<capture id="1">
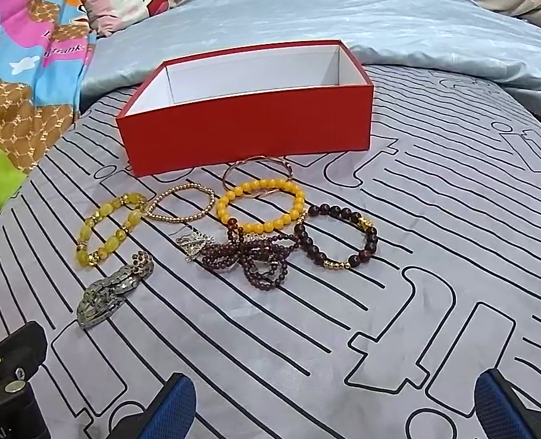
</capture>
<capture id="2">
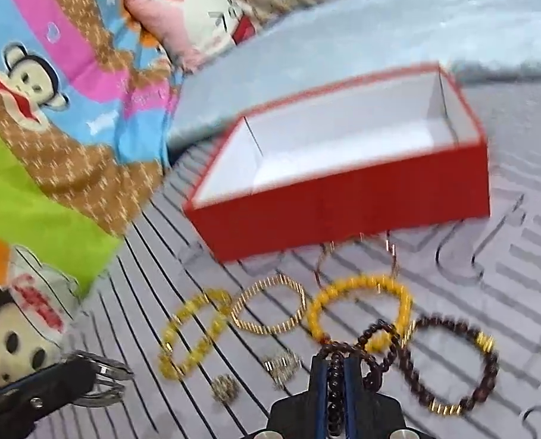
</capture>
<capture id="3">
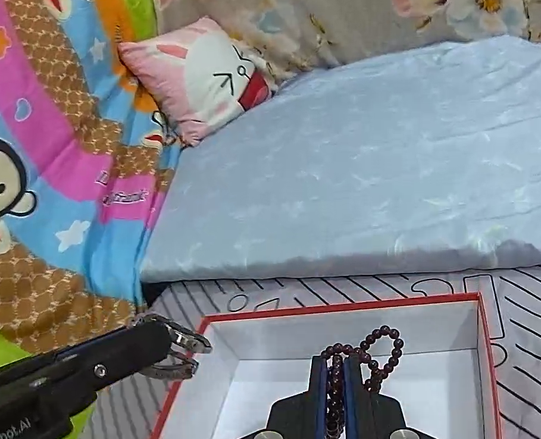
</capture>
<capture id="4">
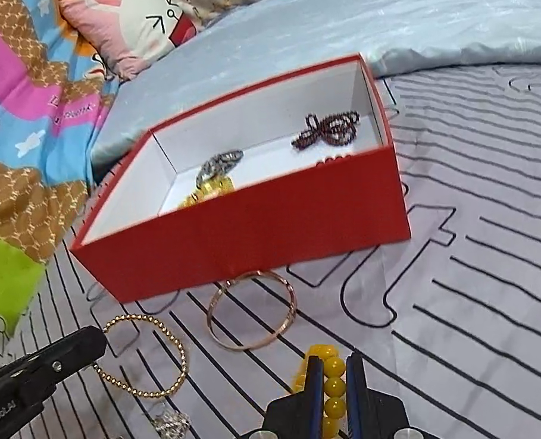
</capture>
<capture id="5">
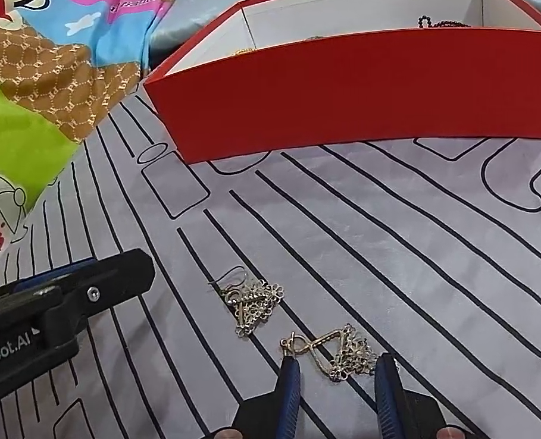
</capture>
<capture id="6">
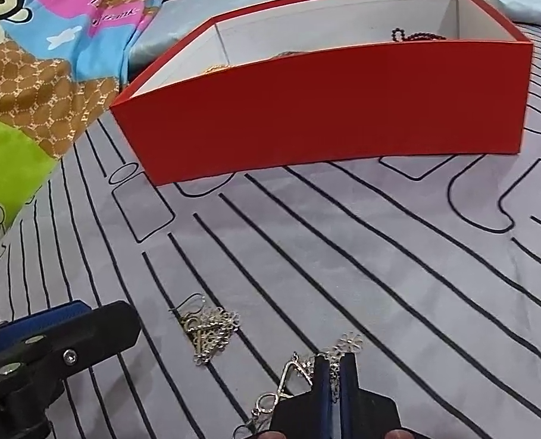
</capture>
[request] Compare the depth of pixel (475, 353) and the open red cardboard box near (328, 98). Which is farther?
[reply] open red cardboard box near (328, 98)
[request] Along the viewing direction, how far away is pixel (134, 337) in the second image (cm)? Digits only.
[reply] 31
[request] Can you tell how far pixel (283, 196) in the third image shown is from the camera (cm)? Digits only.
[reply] 51
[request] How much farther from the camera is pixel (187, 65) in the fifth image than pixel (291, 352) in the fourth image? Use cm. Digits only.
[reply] 6
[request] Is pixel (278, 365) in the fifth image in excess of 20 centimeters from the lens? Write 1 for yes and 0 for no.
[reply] 0
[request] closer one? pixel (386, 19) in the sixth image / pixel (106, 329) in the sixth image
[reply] pixel (106, 329) in the sixth image
